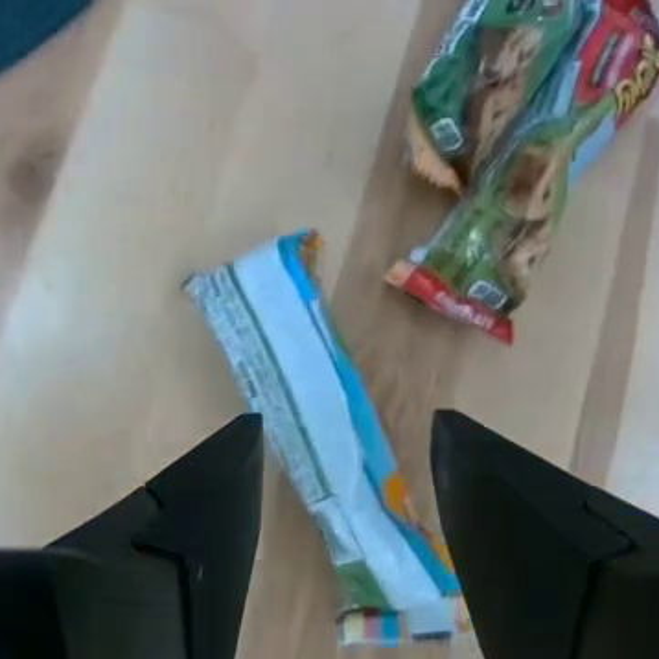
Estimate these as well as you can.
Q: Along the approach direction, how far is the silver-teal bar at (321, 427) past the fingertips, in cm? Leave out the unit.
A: 4.4
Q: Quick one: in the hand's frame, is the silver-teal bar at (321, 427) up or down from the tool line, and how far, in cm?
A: down by 2.1
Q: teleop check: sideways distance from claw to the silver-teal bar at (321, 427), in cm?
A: left by 0.4
